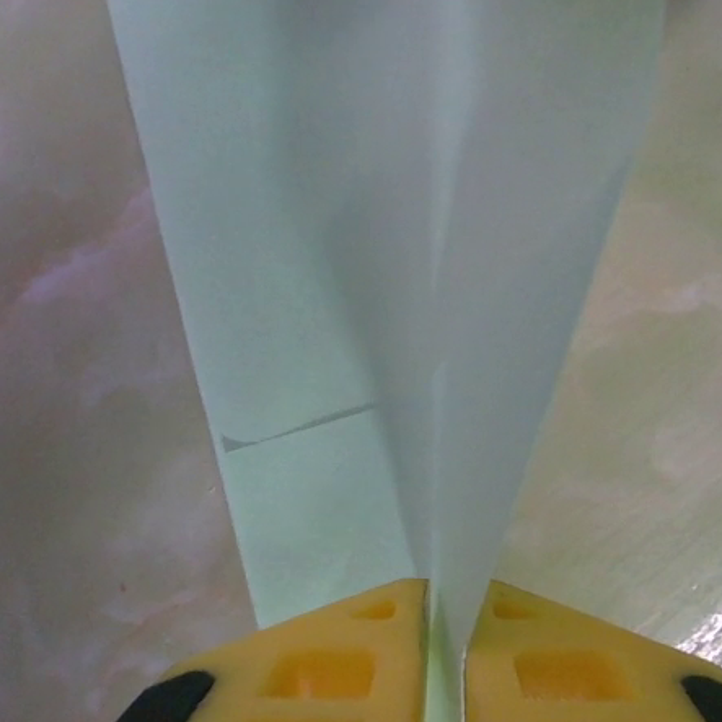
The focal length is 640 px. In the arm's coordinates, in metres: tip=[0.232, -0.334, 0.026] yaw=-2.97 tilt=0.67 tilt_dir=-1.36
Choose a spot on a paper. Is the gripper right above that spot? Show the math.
Paper: at (388, 162)
Spot straight below the gripper: (447, 558)
Offset right in the image ≈ -0.012 m
Offset up in the image ≈ 0.068 m
Image right, in the arm's axes = (cos(yaw), sin(yaw)) = (cos(-2.97), sin(-2.97)) = (-0.985, -0.171)
Image up, in the arm's axes = (-sin(yaw), cos(yaw)) = (0.171, -0.985)
Move = offset right × image right + offset up × image up = -0.012 × (-0.985, -0.171) + 0.068 × (0.171, -0.985) = (0.023, -0.065) m
Goal = tip + move = (0.232, -0.334) + (0.023, -0.065) = (0.255, -0.399) m
Distance to move = √(0.023² + (-0.065)²) = 0.069 m
Lined up (within 0.02 m)? 0.069 ≥ 0.02, so no
